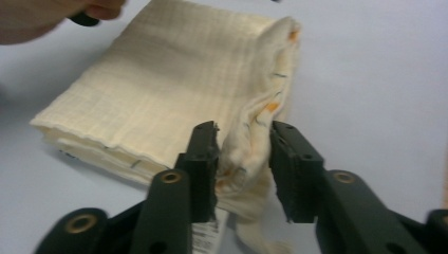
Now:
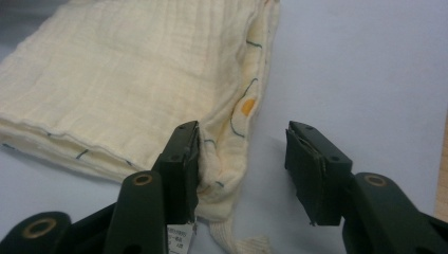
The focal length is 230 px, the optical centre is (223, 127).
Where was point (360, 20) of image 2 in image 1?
[370, 66]
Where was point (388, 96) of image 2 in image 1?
[395, 132]
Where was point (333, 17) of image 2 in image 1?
[346, 62]
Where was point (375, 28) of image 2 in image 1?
[383, 73]
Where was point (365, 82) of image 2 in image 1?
[374, 118]
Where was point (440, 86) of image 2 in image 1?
[442, 126]
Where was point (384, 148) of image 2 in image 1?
[392, 177]
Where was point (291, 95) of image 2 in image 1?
[309, 127]
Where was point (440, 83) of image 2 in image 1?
[442, 123]
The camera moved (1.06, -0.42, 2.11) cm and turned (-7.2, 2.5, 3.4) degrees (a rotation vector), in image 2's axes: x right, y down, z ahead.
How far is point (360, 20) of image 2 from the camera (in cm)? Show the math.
In image 1: (370, 66)
Lens distortion: small
With the camera's turn undone = (370, 66) rotated by (7.2, -2.5, -3.4) degrees = (358, 27)
Shift in y = 27 - 20 = 7 px, too small to triangulate
Estimated depth ~ 14.6 cm
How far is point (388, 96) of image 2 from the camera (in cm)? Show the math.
In image 1: (395, 132)
Lens distortion: small
With the camera's turn undone = (395, 132) rotated by (7.2, -2.5, -3.4) degrees = (380, 94)
Shift in x = 380 - 388 = -8 px, too small to triangulate
Estimated depth ~ 12.1 cm
